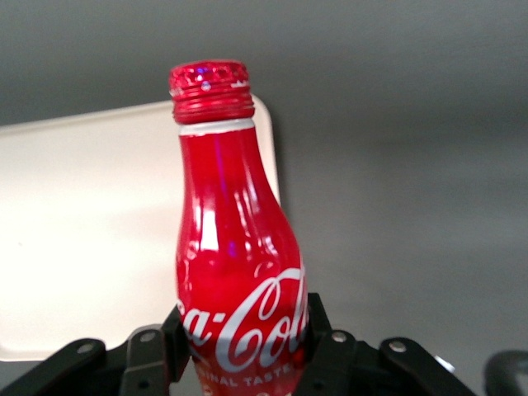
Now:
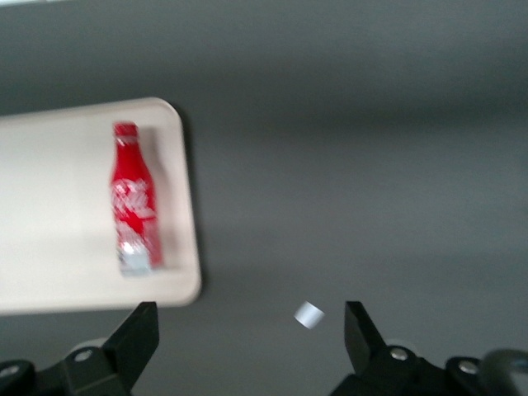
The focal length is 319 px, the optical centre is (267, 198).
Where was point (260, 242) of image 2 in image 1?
[387, 283]
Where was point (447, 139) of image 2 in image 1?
out of view
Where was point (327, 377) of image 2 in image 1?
out of view
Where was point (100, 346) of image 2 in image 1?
on the gripper
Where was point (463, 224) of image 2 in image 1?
out of view
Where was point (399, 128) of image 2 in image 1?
out of view
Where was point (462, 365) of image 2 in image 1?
on the gripper
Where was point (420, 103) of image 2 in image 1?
out of view
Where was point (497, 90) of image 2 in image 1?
out of view
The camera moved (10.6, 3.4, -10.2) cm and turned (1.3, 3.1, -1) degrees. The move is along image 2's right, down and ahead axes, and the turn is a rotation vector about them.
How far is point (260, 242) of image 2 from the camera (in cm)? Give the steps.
In image 1: (387, 283)
Lens distortion: small
With the camera's turn undone = (387, 283) rotated by (-1.3, -3.1, 1) degrees = (367, 291)
Shift in x = 367 - 260 = 107 px
Pixels from centre = 367 - 267 = 100 px
Depth = (focal length * move right - pixels from centre * move ahead) / shift = (319 * 10.6 - 100 * (-10.2)) / 107 = (3381.4 - (-1020)) / 107 = 4401.4 / 107 = 41.1 cm
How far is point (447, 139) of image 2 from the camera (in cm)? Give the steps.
In image 1: out of view, so can't triangulate
Estimated depth: about 37.8 cm
